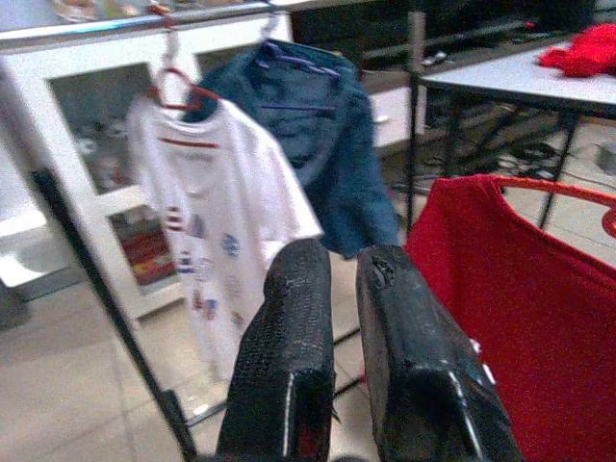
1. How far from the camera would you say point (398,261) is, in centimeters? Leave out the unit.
8.1
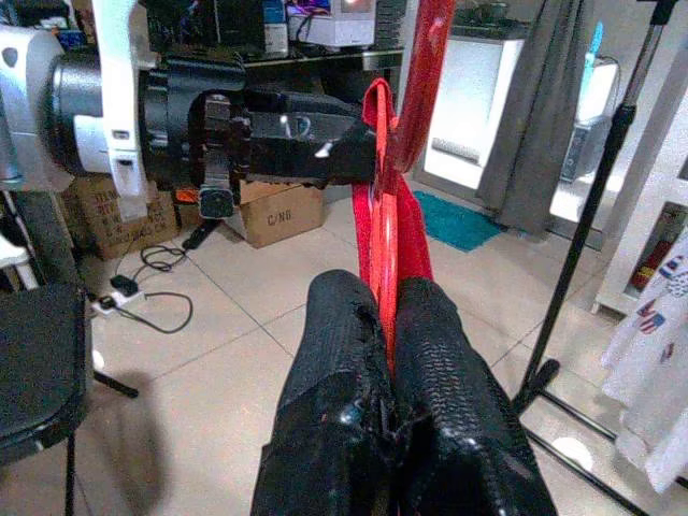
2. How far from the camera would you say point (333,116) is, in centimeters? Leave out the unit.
17.7
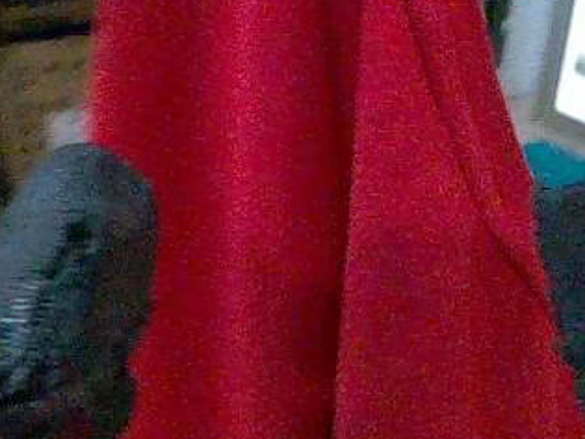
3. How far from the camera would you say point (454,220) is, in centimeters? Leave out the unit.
14.9
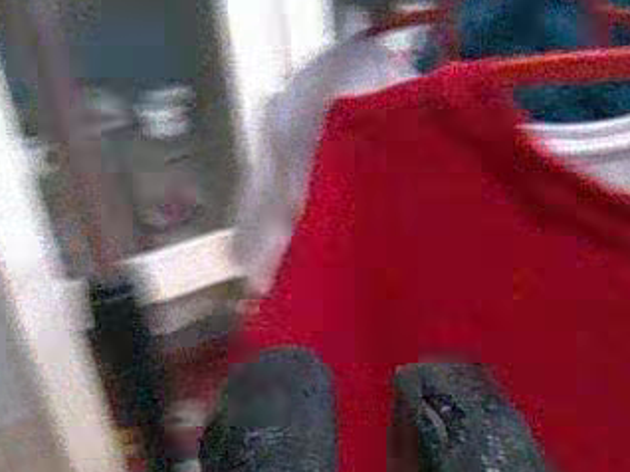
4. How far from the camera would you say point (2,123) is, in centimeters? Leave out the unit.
76.5
